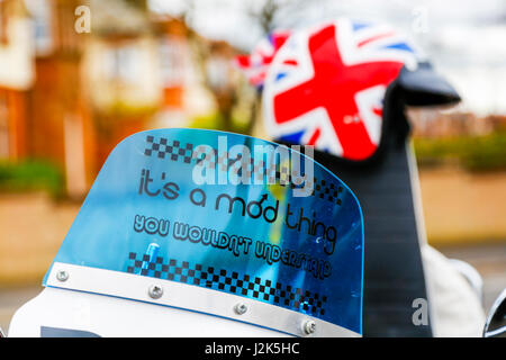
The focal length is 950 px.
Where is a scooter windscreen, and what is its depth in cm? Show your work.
Position in the image: (205, 246)
Edges: (53, 263), (360, 230)
Span in the image = √((360 − 53)² + (263 − 230)²) = 309 px
True span ≈ 34.0 cm
Depth = focal length × true span / span in the image = 950 × 34.0 / 309 = 104.5 cm
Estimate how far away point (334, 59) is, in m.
1.403
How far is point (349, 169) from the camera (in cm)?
142.0
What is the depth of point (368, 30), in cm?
142.1
